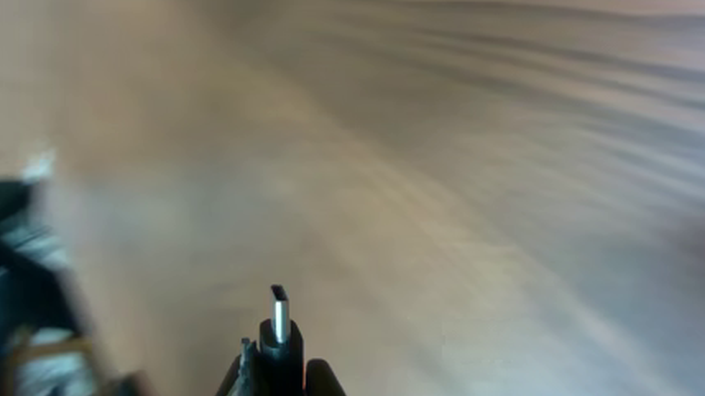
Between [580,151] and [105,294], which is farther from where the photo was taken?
[105,294]

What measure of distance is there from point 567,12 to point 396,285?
0.490ft

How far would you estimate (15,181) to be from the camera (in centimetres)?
76.9

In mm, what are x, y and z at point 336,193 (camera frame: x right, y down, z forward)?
(-10, -3, 312)

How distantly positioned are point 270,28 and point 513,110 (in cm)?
18.4

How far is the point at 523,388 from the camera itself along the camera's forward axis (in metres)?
0.237

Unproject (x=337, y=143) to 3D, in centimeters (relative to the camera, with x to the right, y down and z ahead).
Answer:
(-0.9, -3.1, 30.9)

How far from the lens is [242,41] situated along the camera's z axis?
373 millimetres

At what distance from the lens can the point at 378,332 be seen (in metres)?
0.294

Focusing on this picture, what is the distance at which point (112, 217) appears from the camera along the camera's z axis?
0.568 m

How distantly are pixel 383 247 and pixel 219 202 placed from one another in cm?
16.9

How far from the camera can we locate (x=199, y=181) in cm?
42.6

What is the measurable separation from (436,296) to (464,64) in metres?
0.111

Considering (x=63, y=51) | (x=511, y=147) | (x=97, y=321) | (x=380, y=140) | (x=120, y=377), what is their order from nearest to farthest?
1. (x=511, y=147)
2. (x=380, y=140)
3. (x=120, y=377)
4. (x=97, y=321)
5. (x=63, y=51)

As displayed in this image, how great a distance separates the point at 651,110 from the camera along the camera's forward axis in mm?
197

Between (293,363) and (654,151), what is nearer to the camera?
(293,363)

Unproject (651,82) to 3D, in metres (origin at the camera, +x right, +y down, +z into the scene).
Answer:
(0.104, -0.040, 0.197)

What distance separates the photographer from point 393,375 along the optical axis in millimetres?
288

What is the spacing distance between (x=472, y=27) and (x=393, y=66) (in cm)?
4.7

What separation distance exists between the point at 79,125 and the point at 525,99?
22.73 inches

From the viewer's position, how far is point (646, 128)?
198mm

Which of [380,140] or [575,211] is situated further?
[380,140]

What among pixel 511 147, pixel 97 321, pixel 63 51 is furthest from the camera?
pixel 63 51
